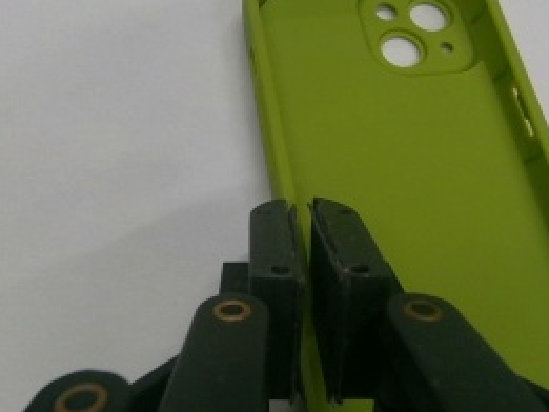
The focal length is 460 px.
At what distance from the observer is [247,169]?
0.414 ft

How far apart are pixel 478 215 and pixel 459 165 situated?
0.049 ft

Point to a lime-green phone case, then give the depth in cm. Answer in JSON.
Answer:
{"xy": [425, 171], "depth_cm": 12.2}

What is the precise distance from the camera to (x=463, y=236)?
0.114 m

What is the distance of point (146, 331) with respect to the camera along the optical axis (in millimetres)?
108

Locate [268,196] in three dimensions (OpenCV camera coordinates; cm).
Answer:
(-0.2, -0.2, 12.2)

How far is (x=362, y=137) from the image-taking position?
12.5cm

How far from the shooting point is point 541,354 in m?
0.105

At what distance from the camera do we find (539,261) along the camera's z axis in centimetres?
11.2

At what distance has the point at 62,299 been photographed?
108 mm

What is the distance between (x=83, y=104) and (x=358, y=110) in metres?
0.078

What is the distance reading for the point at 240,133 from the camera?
0.427 ft

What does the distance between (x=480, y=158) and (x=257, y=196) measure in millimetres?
61

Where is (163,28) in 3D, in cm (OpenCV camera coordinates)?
(-3.5, -5.5, 14.1)

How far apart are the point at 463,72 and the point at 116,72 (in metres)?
0.103

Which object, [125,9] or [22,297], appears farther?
[125,9]

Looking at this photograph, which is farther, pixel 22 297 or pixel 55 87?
pixel 55 87
